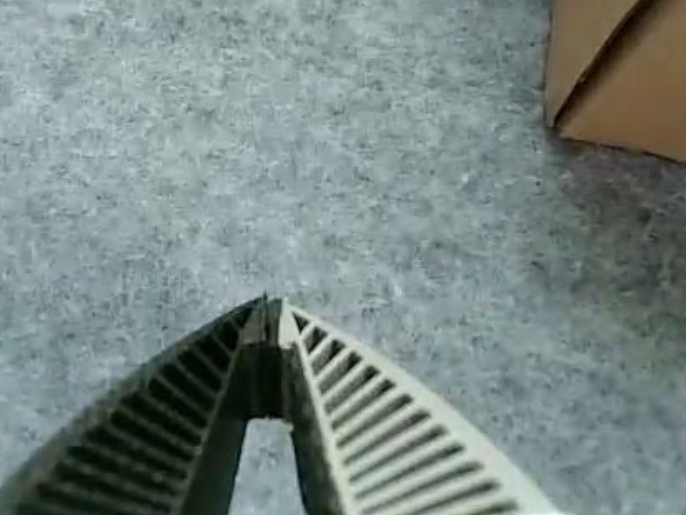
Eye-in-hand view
distance camera the spot at (651, 50)
Reply in plain English. Depth: 14.0 cm.
how far is the spot at (79, 267) from the spot at (220, 320) in real life
Reply in plain English. Around 5.4 cm.
i need the depth for the spot at (79, 267)
Reply in plain English. Estimated at 15.8 cm.
What depth would a depth sensor at the camera report for the spot at (220, 320)? Reply in plain English. 12.0 cm.
Checking: how far is the spot at (268, 384) from my camera right now? Reply in plain English. 12.4 cm, roughly.
Say the depth of the spot at (248, 309). Reply in plain English. Somewhere near 12.6 cm.
Give the depth of the spot at (94, 209) relative to the camera. Reply in plain English. Around 16.2 cm.
I want to know how far the spot at (475, 65) is from the camera. Reply in plain English. 18.4 cm or so.
